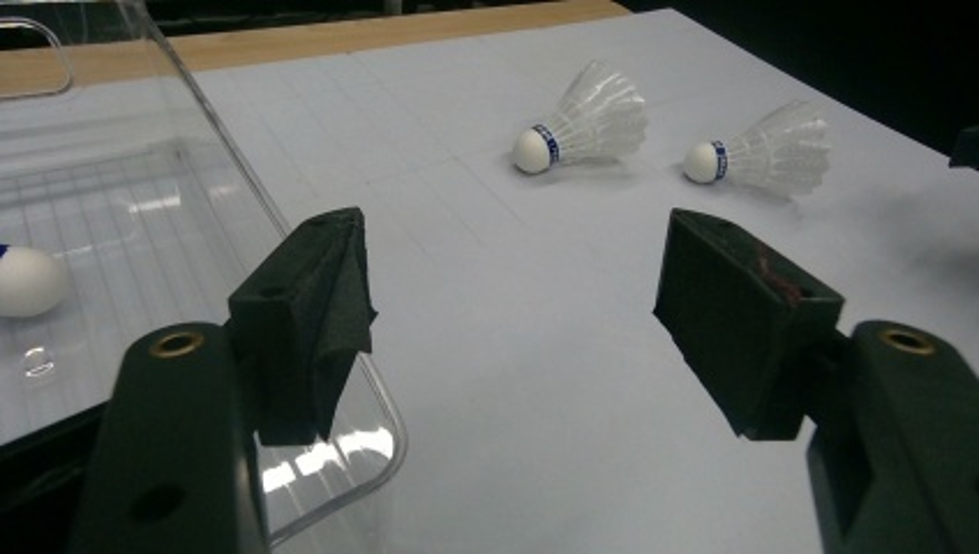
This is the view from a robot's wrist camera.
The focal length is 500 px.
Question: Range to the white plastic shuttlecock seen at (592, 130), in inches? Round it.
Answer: 12 in.

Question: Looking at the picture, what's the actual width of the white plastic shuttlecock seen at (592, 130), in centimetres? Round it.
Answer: 7 cm.

